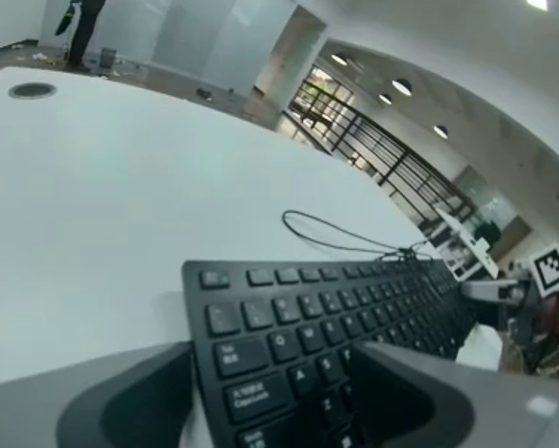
- the point at x=121, y=134 depth (from camera): 21 centimetres
- farther object (the point at x=458, y=76 | the point at x=153, y=66): the point at x=153, y=66
- the point at x=173, y=51 farther than the point at x=243, y=157 by: 314 centimetres
